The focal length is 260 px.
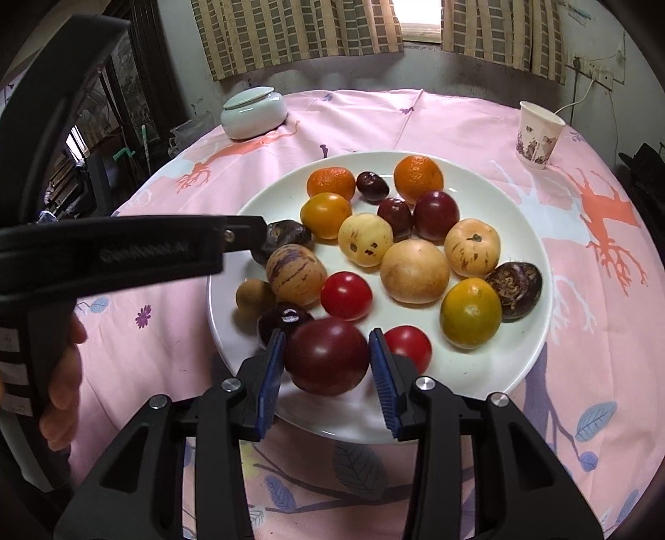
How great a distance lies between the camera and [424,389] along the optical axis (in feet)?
0.233

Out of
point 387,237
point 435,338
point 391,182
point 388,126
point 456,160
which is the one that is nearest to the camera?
point 435,338

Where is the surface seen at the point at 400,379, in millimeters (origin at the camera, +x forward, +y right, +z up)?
(79, 24, -37)

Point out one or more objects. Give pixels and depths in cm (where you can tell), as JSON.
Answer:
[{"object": "dark red plum", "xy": [327, 355], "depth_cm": 10.1}, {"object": "small tan fruit", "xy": [254, 297], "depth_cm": 16.6}, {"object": "pale green lidded jar", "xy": [254, 110], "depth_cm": 39.5}, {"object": "white plate", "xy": [520, 353], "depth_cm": 11.0}, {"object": "paper cup", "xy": [538, 135]}]

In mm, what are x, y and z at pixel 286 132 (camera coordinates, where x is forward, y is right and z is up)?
(414, -78, 255)

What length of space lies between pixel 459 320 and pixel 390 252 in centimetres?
6.3

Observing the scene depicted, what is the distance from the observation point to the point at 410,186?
0.658ft

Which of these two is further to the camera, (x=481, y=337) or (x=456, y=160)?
(x=456, y=160)

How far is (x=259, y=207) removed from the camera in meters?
0.227

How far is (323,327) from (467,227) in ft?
0.411

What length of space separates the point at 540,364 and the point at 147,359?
0.311 metres

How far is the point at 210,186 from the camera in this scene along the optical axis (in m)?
0.336

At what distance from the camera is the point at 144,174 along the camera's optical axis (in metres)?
1.366

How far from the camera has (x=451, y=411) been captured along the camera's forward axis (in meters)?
0.060

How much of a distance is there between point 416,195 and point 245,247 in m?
0.147

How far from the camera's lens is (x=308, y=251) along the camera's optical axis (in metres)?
0.167

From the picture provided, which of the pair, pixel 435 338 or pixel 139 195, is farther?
pixel 139 195

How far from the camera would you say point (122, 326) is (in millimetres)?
204
